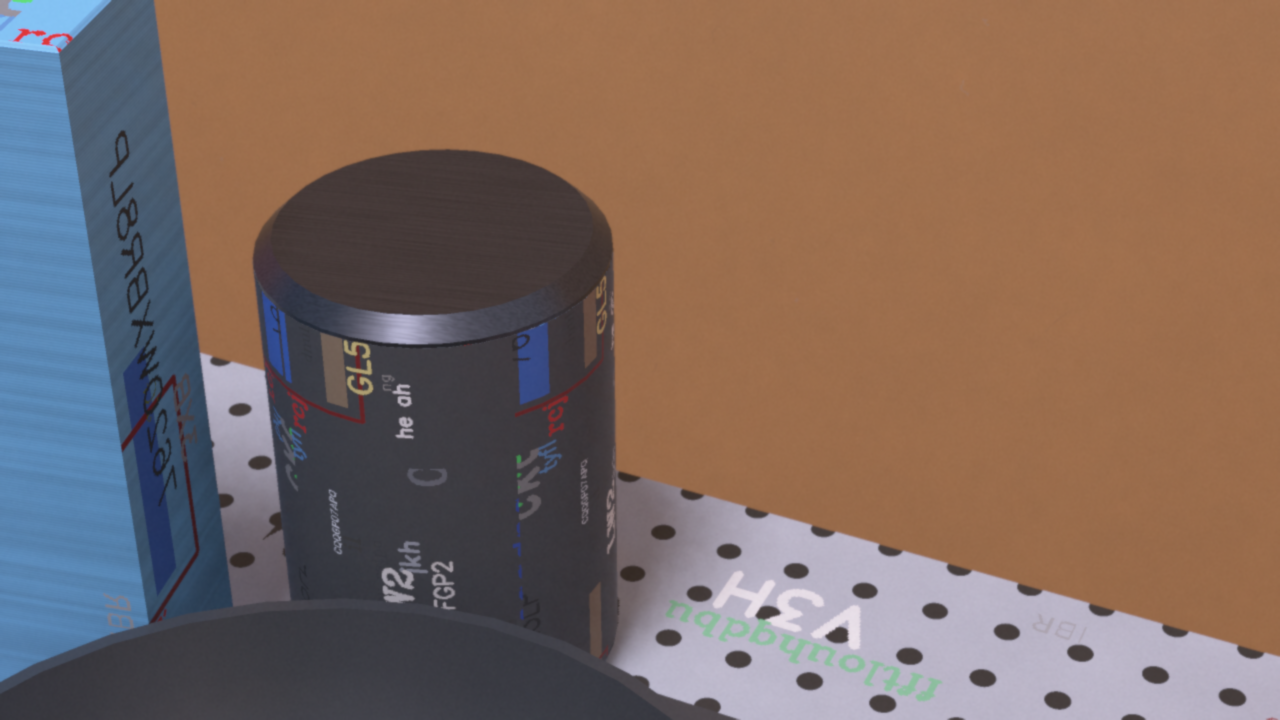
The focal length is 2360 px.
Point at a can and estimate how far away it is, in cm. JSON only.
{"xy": [446, 390], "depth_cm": 46.3}
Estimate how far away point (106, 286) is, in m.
0.431
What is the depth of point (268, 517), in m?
0.584
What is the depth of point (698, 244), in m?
0.819
